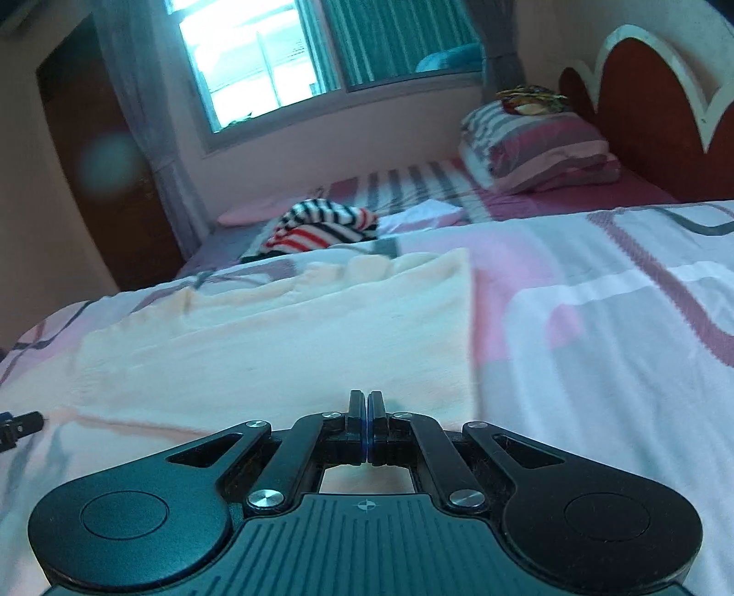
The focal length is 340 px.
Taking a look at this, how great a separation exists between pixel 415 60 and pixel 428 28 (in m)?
0.23

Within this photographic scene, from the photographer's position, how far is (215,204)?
181.4 centimetres

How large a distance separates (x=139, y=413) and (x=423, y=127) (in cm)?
174.9

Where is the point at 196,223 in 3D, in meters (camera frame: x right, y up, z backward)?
(-1.005, 0.544, -1.778)

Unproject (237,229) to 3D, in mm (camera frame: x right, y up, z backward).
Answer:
(-618, 408, -1509)

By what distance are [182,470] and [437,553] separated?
5.3 cm

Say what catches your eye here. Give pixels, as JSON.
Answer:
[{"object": "window", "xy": [257, 59]}, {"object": "red headboard", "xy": [651, 119]}]

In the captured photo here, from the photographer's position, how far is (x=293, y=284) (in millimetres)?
301

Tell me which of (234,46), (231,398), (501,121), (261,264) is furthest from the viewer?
(234,46)

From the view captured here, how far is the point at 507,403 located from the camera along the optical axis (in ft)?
0.51

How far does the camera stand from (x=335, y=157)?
1.66 m

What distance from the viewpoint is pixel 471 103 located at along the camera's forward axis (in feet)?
4.74

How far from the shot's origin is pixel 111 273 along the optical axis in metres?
2.11

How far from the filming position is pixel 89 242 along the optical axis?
1.95m

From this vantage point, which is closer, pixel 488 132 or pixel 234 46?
pixel 488 132

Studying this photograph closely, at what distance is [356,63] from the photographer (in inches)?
60.10

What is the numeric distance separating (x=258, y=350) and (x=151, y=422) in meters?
0.10

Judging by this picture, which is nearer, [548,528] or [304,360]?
[548,528]
